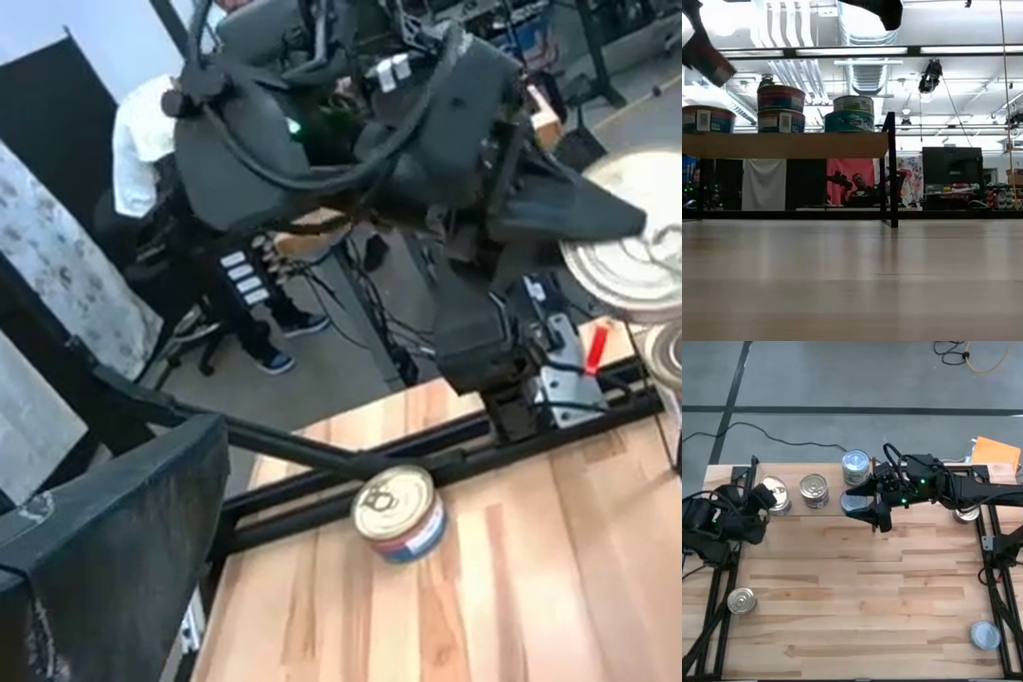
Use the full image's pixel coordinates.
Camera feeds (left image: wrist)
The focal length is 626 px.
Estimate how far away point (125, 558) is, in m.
0.073
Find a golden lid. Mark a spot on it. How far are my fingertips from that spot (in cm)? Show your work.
Where the fingertips would meet: at (468, 445), depth ≈ 10.9 cm
Golden lid: at (666, 229), depth ≈ 30.3 cm
Forward = object depth - fingertip depth = 30.3 - 10.9 = 19.4 cm
Right of the fingertips ≈ 11.5 cm
Down from the fingertips ≈ -7.2 cm
Total distance = sqrt(forward^2 + right^2 + down^2) = sqrt(19.4^2 + 11.5^2 + (-7.2)^2) = 23.7 cm
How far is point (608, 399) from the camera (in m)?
0.618
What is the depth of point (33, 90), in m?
3.475
